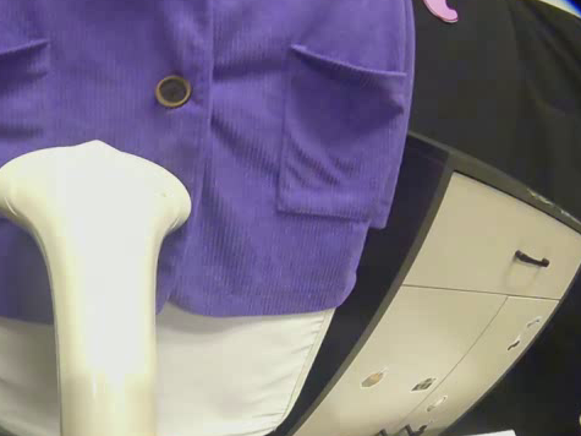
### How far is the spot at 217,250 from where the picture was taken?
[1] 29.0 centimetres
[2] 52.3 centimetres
[1]

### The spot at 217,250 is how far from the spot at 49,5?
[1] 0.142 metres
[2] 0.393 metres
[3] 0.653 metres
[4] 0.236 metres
[4]

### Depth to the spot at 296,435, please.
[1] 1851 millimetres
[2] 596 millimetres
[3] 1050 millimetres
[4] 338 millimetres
[2]

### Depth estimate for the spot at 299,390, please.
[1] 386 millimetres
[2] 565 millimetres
[1]

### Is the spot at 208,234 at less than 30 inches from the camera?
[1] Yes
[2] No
[1]

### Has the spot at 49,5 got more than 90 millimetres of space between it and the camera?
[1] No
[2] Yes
[2]

